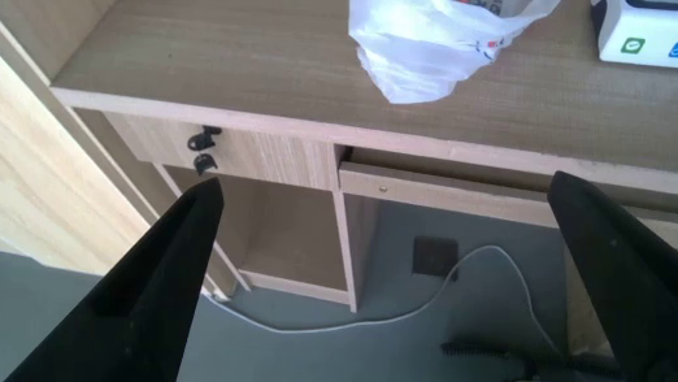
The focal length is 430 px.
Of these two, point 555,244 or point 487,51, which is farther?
point 555,244

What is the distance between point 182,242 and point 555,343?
107.5cm

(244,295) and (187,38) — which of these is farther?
(244,295)

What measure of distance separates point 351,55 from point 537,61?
0.672 feet

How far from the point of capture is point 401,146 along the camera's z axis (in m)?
0.43

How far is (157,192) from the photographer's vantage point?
2.293ft

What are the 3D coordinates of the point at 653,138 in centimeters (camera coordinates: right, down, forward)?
(30.2, -5.0, 39.9)

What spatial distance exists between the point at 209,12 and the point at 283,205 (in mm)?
586

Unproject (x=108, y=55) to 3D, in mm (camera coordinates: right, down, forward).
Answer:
(-272, -160, 502)

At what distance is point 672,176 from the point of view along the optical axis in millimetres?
380

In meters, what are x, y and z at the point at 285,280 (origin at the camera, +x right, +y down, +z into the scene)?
(-0.125, 0.208, 0.972)

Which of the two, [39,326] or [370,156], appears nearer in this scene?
[370,156]

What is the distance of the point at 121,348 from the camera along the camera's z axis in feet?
0.24

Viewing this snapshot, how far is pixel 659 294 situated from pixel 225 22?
0.54 metres

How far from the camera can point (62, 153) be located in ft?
1.87

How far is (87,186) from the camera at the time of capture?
0.64 meters

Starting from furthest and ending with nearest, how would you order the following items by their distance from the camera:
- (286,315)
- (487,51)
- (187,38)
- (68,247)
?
(286,315)
(68,247)
(187,38)
(487,51)

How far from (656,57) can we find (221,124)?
46.6 centimetres

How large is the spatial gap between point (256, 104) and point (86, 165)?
304 mm

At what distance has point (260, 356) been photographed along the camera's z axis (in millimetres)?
995

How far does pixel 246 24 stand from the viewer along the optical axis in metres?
0.52

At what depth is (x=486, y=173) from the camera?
50.3cm

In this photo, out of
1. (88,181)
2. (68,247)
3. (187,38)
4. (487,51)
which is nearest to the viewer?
(487,51)
